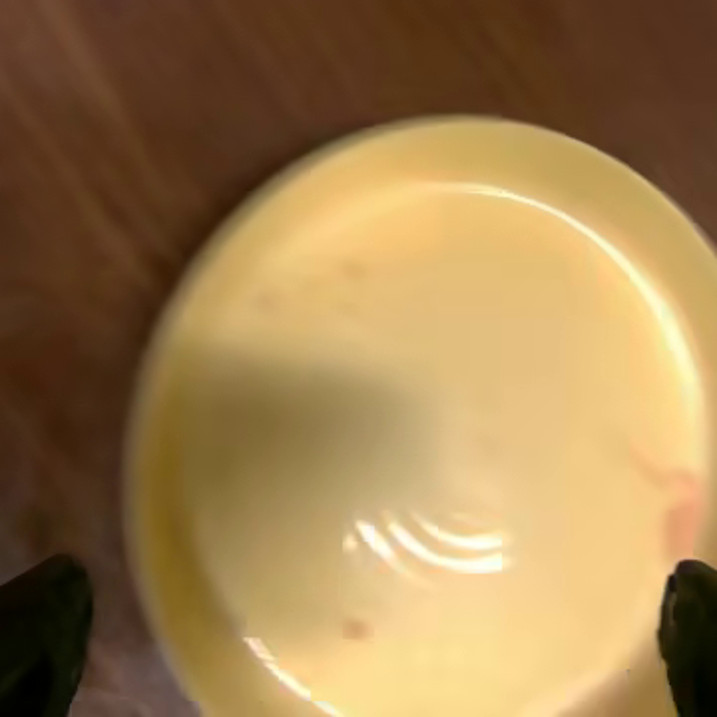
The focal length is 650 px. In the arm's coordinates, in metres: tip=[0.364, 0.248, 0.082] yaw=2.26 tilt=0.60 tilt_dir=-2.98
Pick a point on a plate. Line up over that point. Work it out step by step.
Plate: at (455, 379)
Where the gripper would land: (271, 500)
Offset right in the picture ~ 0.056 m
Offset up in the picture ~ 0.033 m
Picture right, in the arm's axes = (cos(yaw), sin(yaw)) = (cos(2.26), sin(2.26)) = (-0.636, 0.772)
Picture up, in the arm's axes = (-sin(yaw), cos(yaw)) = (-0.772, -0.636)
Move = offset right * picture right + offset up * picture up = 0.056 * (-0.636, 0.772) + 0.033 * (-0.772, -0.636) = (-0.061, 0.022) m
Goal = tip + move = (0.364, 0.248) + (-0.061, 0.022) = (0.303, 0.270) m
Distance to move = sqrt((-0.061)**2 + 0.022**2) = 0.065 m
Lined up to begin with (within 0.02 m)? 0.065 >= 0.02, so no
